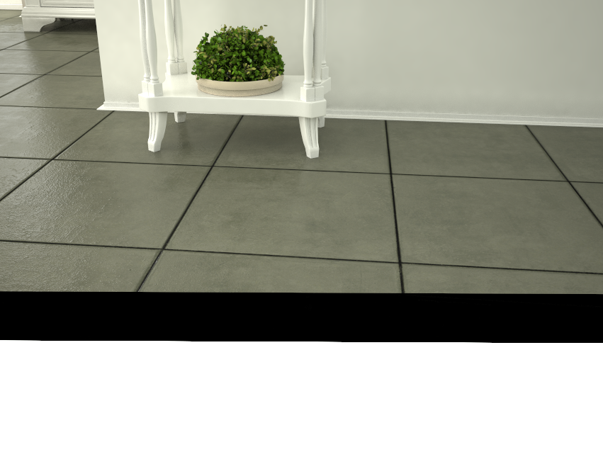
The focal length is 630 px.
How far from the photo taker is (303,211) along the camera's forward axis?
6.10ft

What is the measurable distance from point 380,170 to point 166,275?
911mm

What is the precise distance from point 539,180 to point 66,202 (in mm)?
1520

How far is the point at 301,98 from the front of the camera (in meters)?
2.17

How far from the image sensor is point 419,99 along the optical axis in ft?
8.62

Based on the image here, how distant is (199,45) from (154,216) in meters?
0.76

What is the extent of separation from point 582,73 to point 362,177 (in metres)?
1.13

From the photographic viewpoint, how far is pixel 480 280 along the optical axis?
1535 mm

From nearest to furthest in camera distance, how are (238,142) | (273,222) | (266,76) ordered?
1. (273,222)
2. (266,76)
3. (238,142)

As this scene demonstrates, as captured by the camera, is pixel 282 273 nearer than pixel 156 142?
Yes

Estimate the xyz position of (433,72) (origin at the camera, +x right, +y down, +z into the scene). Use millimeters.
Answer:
(551, -638, 2568)

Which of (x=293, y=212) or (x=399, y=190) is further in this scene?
(x=399, y=190)

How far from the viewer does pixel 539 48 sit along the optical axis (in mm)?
2485

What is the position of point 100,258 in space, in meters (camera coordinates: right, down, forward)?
(-0.51, 0.08, 1.61)

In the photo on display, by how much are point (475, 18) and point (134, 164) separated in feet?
4.76

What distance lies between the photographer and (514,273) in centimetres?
157

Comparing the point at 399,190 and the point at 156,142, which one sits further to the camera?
the point at 156,142

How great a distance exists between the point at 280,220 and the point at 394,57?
1.11 meters

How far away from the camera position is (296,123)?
2.60m

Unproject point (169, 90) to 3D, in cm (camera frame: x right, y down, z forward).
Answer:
(-49, -50, 227)

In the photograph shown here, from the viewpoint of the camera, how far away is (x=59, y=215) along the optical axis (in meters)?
1.82

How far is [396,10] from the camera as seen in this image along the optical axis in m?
2.47

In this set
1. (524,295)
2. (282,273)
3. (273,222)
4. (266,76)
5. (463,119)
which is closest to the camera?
(282,273)
